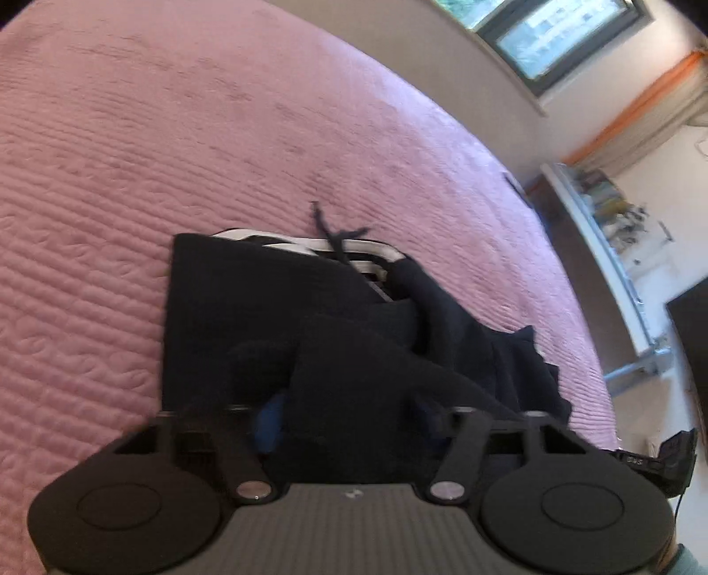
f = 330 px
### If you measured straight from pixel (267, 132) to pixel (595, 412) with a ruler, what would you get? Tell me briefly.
Going straight from pixel (267, 132) to pixel (595, 412) covers 31.5 inches.

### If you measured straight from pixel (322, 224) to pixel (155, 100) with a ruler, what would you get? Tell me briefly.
Going straight from pixel (322, 224) to pixel (155, 100) covers 8.4 inches.

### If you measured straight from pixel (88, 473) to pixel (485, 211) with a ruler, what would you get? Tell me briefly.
Going straight from pixel (88, 473) to pixel (485, 211) covers 28.2 inches.

